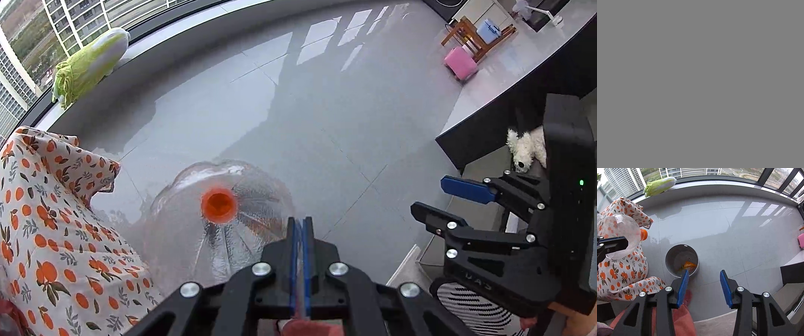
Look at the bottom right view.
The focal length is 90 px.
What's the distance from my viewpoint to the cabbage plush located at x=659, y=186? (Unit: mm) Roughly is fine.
Approximately 716 mm

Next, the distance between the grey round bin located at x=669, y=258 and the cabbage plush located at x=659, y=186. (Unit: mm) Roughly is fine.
Approximately 807 mm

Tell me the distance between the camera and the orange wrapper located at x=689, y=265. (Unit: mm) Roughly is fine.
Approximately 678 mm

